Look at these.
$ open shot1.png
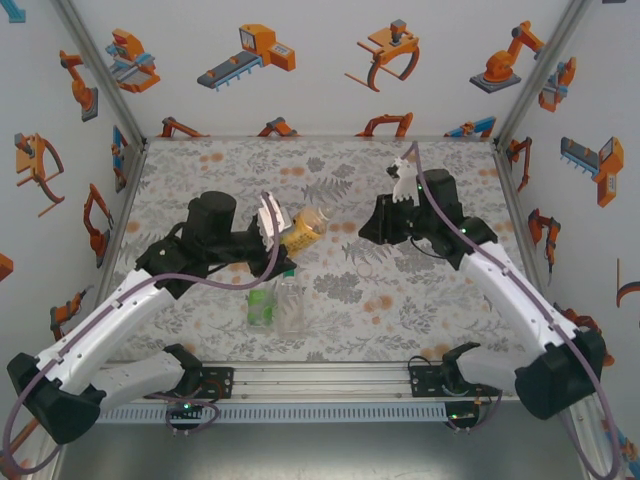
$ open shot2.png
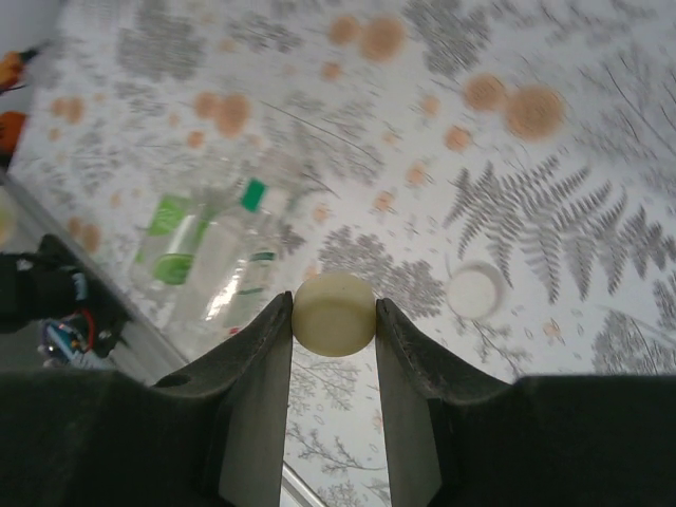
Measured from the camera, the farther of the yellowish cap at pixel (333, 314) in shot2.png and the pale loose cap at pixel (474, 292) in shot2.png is the pale loose cap.
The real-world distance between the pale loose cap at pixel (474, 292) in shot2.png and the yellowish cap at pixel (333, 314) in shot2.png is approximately 21.2 centimeters.
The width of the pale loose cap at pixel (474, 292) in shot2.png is 3.8 centimeters.
